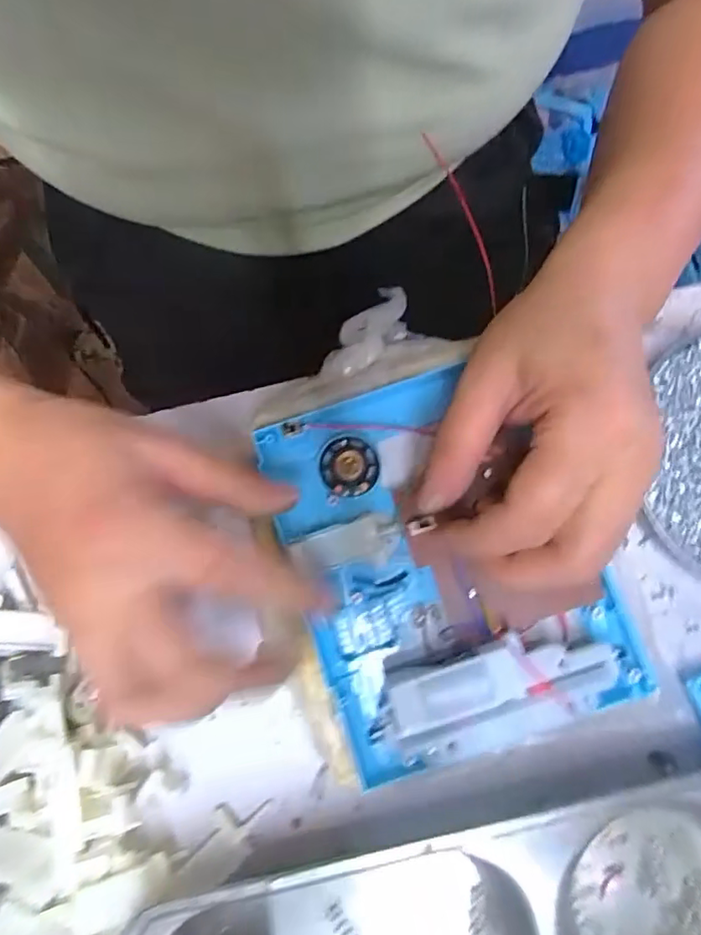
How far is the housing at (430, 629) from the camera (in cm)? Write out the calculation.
Edges: (384, 385), (502, 751)
True size ~ 16.7 cm
Apparent size = sqrt((502 - 384)**2 + (751 - 385)**2) = 385 px
Focal length ~ 550 px
Depth = focal length * true size / apparent size = 550 * 16.7 / 385 = 23.9 cm
